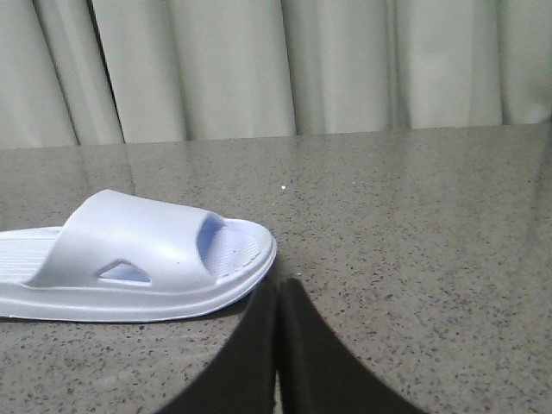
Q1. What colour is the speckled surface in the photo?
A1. The surface is greyish brown with darker and lighter specks.

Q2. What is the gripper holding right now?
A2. Nothing.

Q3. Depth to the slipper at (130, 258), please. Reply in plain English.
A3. 247 mm or so.

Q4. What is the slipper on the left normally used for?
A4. It is worn on the foot, usually indoors.

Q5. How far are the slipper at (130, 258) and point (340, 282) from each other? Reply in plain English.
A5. 131 mm

